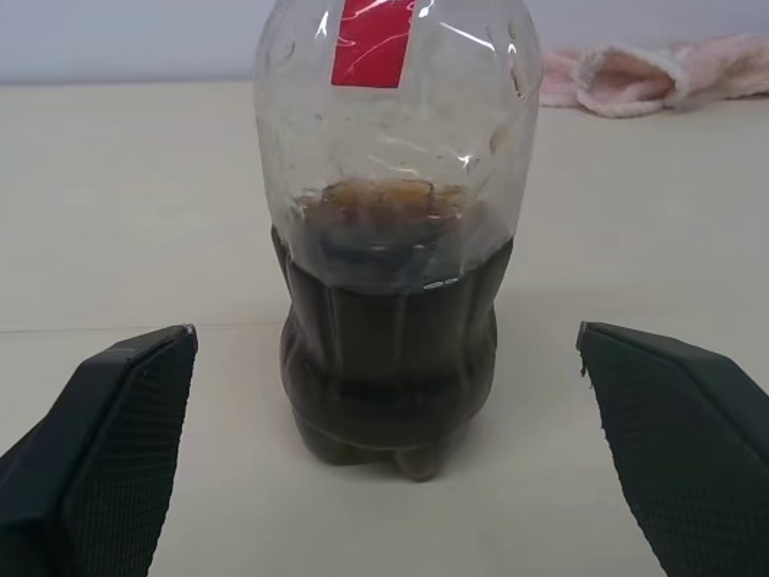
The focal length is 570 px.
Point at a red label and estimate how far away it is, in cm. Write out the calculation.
Position in the image: (376, 20)
Endpoints: (345, 6), (411, 19)
Span in pixels = sqrt((411 - 345)**2 + (19 - 6)**2) = 67 px
Real span ~ 1.2 cm
Distance from the camera = focal length * real span / span in pixels = 570 * 1.2 / 67 = 10.2 cm
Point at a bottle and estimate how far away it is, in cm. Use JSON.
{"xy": [398, 60], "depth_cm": 10.6}
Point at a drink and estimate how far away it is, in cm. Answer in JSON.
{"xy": [386, 370], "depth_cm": 14.6}
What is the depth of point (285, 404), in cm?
18.8
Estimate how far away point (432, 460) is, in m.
0.162
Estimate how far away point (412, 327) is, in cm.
13.7
